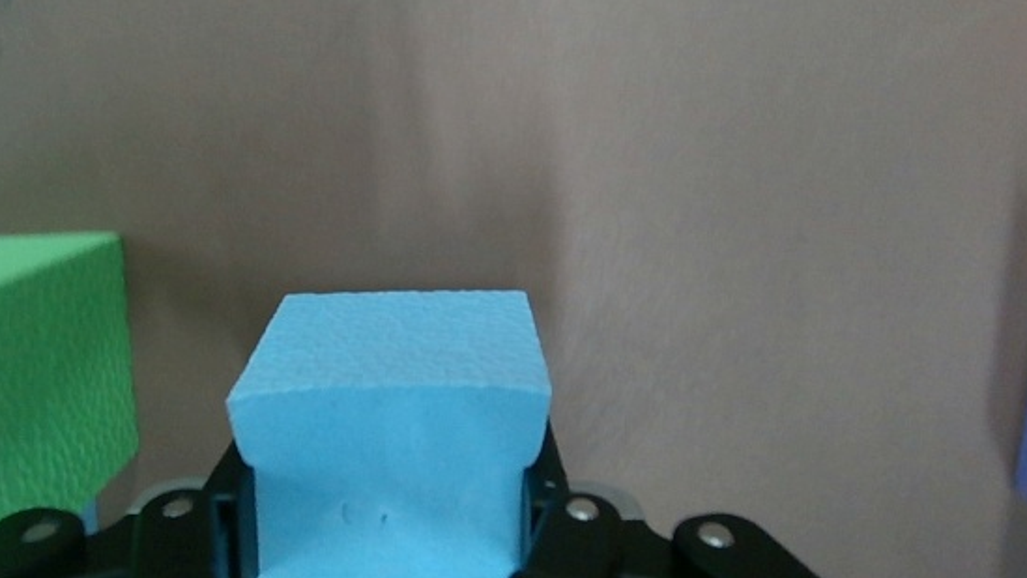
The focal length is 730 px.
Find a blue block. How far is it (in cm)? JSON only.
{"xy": [390, 414], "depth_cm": 12.7}
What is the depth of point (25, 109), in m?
0.183
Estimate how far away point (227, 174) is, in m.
0.184
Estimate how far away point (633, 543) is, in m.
0.113
